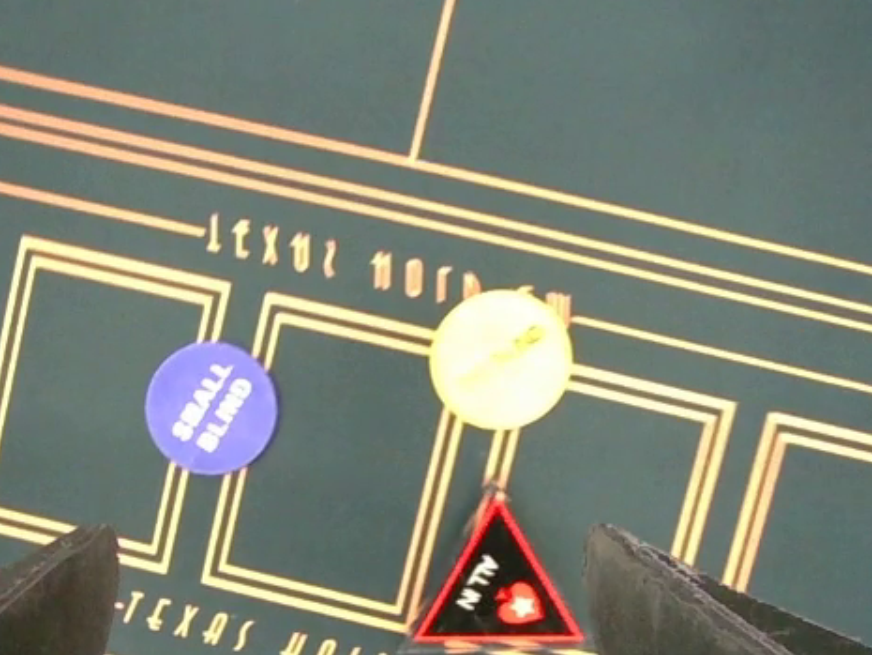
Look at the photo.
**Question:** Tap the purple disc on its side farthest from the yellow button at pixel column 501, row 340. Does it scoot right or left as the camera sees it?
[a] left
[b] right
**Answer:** [b] right

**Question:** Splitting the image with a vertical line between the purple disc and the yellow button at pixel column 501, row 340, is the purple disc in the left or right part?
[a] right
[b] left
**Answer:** [b] left

